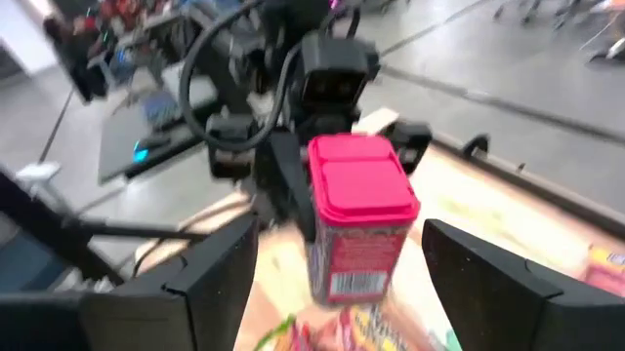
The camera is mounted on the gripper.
Estimate the camera's range to the surface at column 488, row 167. (Unit: m) Just the number. 0.6
what depth is the surface at column 590, row 178 at
(Unit: m) Just the number. 1.6
Does the camera see the surface at column 358, row 86 at a greater distance than the surface at column 599, row 36? No
Find the depth of the surface at column 270, row 60. (Unit: m) Just the number. 0.3
Depth of the surface at column 28, row 257 from the viewer? (Unit: m) Just the number. 1.4
Give me the depth of the surface at column 143, row 112. (Unit: m) Just the number. 1.3
